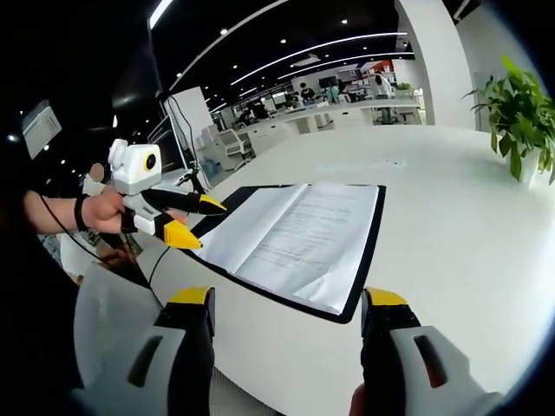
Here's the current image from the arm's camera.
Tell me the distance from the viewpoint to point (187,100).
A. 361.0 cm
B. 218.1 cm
A

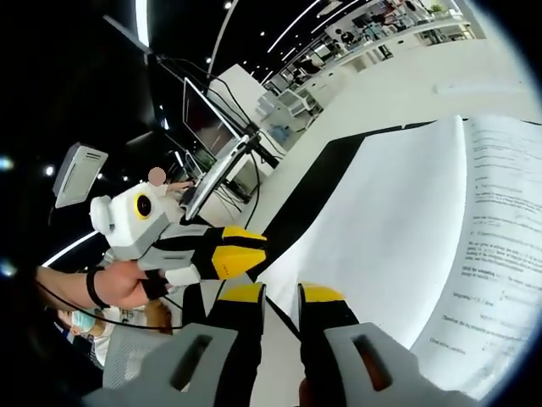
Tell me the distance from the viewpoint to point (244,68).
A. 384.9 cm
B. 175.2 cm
A

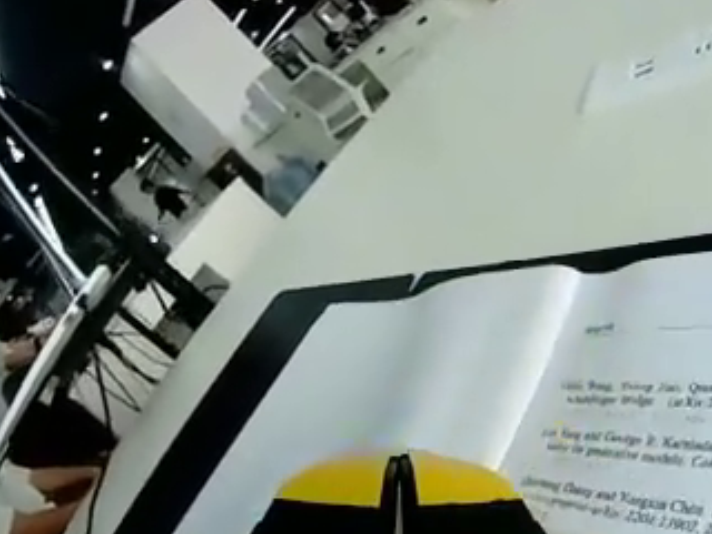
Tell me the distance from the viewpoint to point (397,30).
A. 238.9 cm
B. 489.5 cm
A

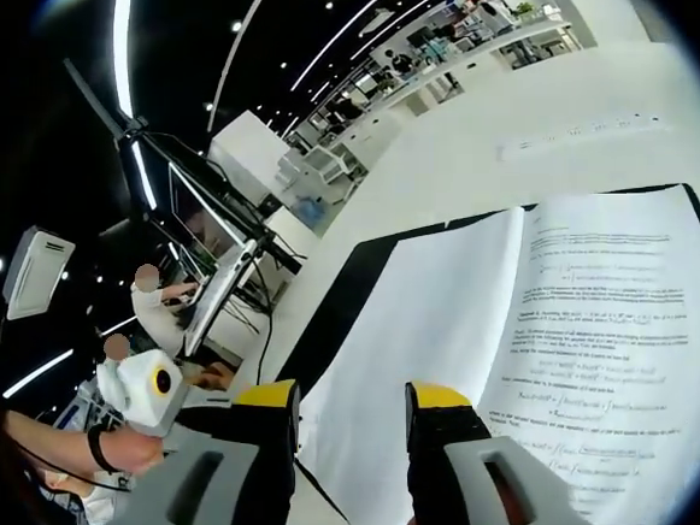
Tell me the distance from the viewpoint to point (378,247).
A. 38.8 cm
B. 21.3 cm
A

